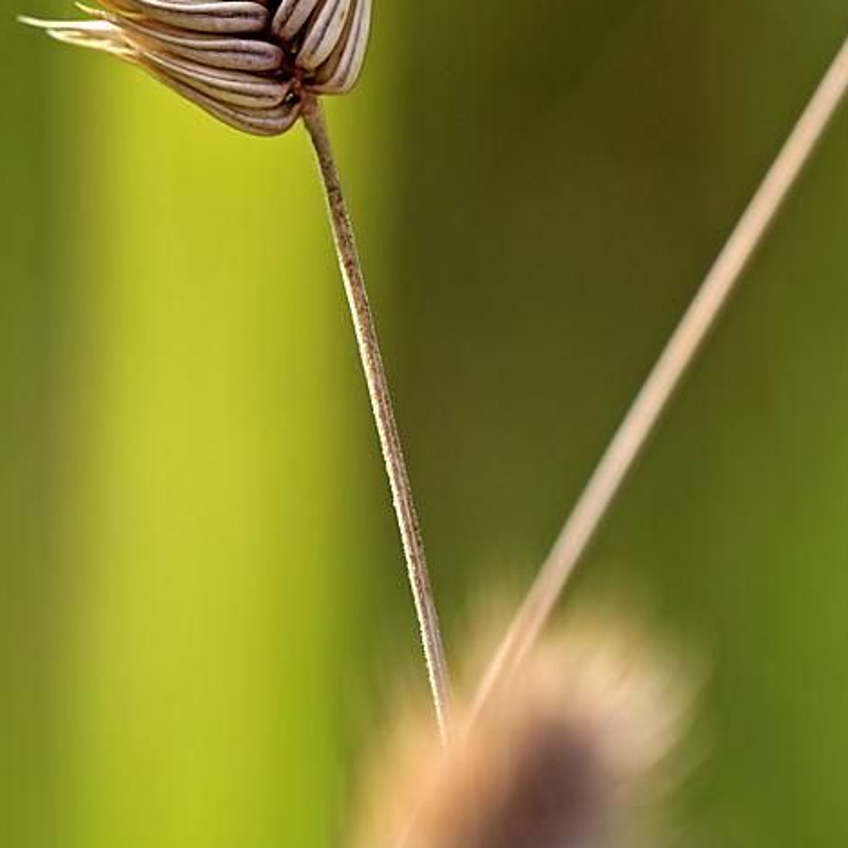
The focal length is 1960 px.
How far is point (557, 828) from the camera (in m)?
0.050
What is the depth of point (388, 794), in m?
0.053
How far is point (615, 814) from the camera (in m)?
0.051
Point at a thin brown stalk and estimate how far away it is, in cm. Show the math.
Pixel: (383, 414)
Opposite edges: (307, 93), (443, 734)
Apparent size = √((443 − 307)² + (734 − 93)²) = 655 px
Physical size ≈ 1.8 cm
Distance = focal length × physical size / apparent size = 1960 × 1.8 / 655 = 5.4 cm
